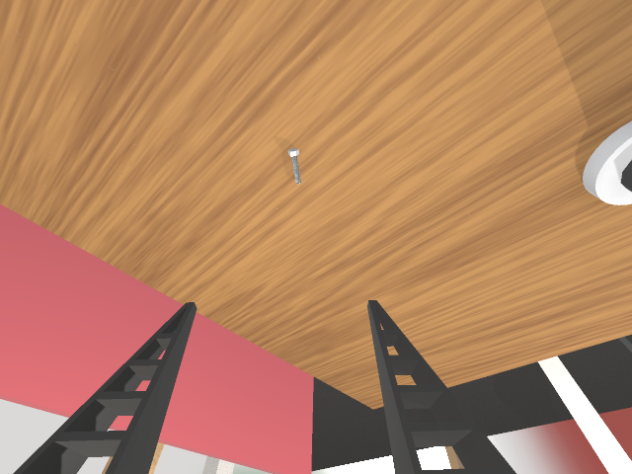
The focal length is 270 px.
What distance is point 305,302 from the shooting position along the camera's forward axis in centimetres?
42.1

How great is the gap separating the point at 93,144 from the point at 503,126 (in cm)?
40.0

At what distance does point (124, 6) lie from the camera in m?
0.206

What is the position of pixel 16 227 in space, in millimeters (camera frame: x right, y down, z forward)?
(-543, -17, 492)

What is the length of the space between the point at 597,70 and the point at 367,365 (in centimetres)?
52.1

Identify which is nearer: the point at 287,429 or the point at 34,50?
the point at 34,50

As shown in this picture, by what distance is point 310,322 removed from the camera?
1.486ft

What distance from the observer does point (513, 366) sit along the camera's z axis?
53.2 centimetres

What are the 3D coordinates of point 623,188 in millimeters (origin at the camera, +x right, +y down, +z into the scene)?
(306, -49, 270)

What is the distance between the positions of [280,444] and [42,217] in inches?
26.77

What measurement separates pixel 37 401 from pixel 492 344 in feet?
2.411

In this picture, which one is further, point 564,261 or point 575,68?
point 564,261

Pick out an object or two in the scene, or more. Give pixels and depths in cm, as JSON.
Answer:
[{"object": "bolt", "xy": [293, 155], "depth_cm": 26.6}]

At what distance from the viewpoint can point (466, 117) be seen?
0.823 ft

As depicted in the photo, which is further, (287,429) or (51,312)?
(287,429)

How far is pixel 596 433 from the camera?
3.781ft

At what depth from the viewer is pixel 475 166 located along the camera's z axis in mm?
280

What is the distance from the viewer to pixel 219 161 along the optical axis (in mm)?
281
